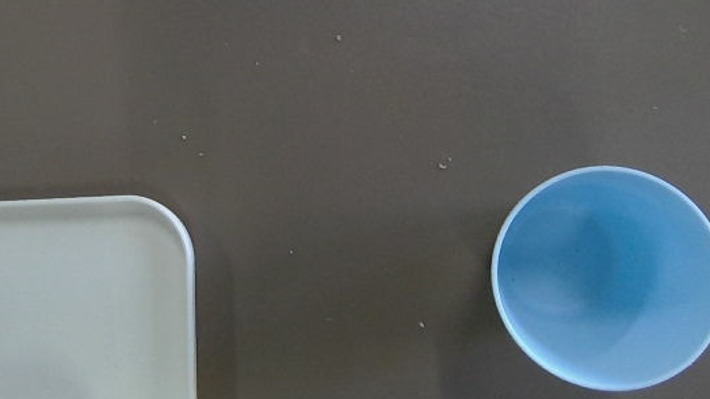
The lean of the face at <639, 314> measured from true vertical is 6 degrees.
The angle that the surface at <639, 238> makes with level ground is 82 degrees.
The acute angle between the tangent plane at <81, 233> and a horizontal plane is 0 degrees.
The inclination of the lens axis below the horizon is 83 degrees.
